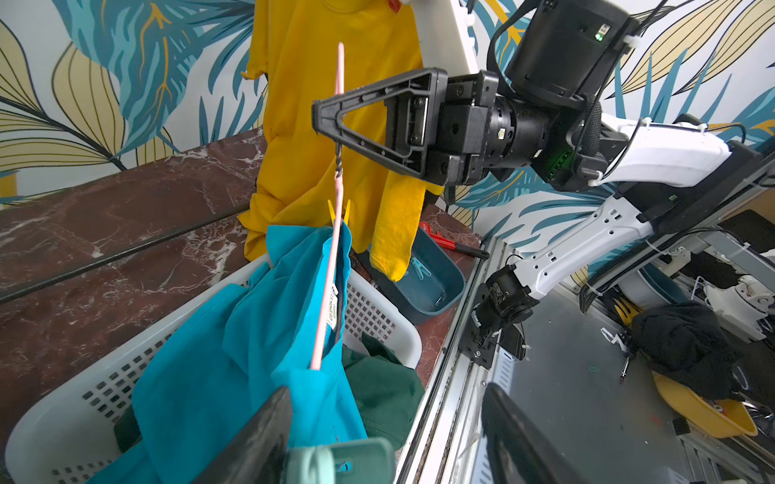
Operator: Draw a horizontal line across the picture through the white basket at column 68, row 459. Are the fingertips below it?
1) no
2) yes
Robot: 1
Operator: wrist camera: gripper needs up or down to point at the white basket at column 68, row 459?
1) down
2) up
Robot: 1
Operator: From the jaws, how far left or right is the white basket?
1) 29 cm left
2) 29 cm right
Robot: 1
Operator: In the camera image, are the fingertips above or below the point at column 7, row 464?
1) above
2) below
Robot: 1
